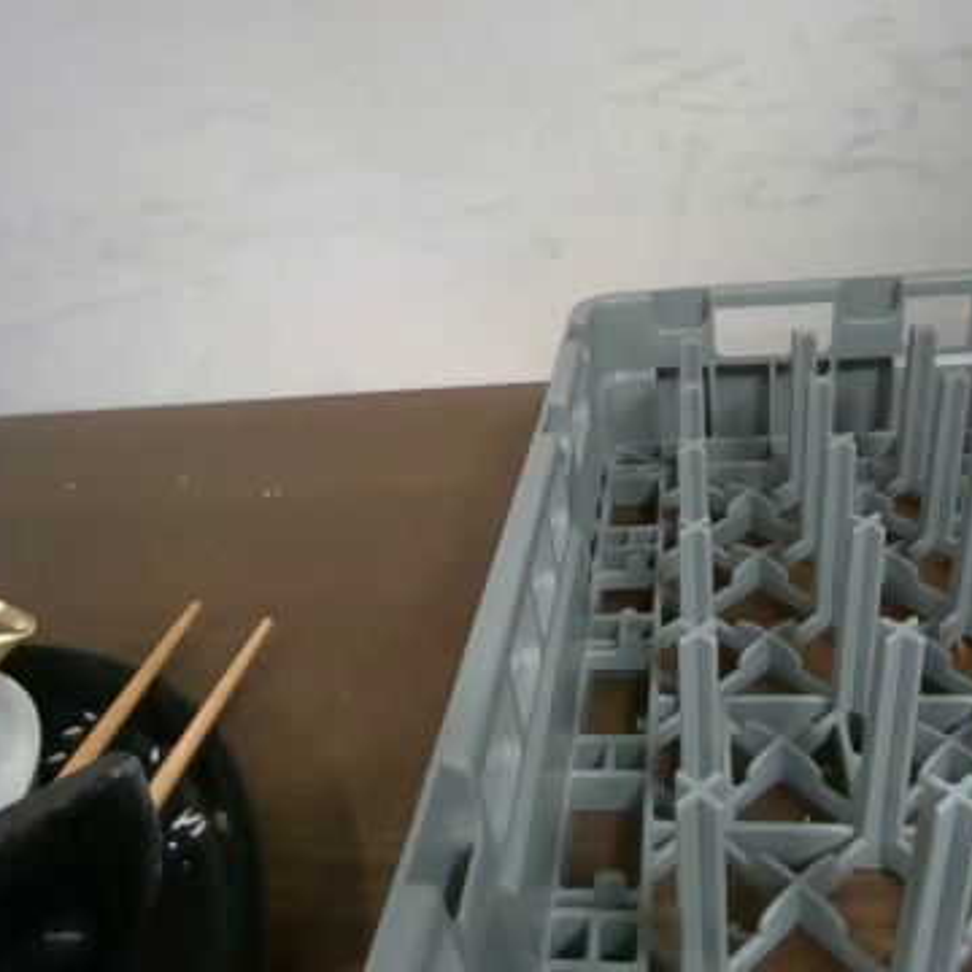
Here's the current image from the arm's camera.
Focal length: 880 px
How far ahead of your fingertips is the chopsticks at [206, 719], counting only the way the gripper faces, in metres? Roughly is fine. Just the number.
0.20
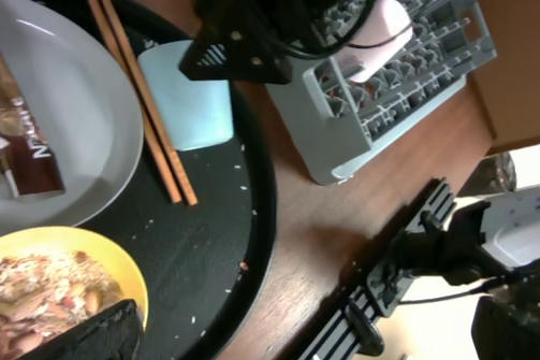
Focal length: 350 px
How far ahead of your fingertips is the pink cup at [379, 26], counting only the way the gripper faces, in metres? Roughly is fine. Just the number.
0.37
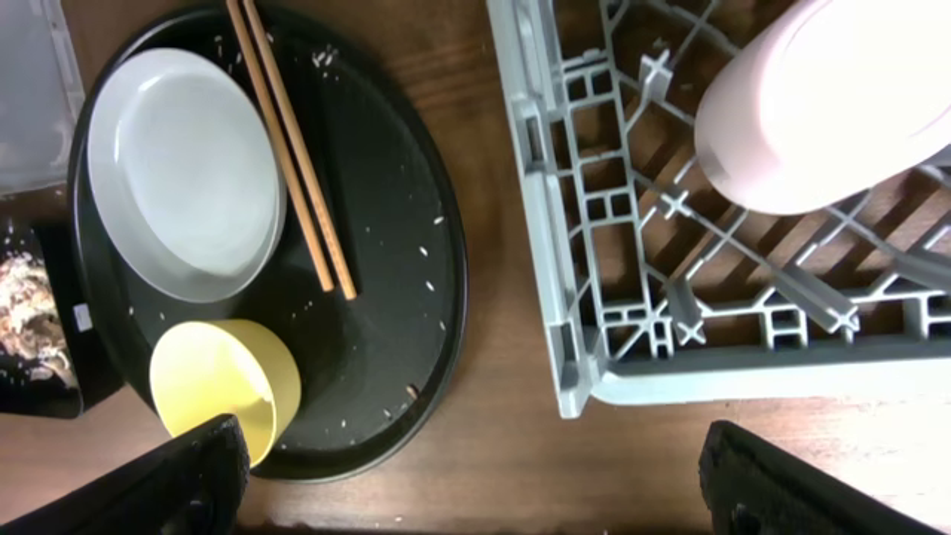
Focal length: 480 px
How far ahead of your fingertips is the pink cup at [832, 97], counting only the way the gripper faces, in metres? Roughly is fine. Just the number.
0.08
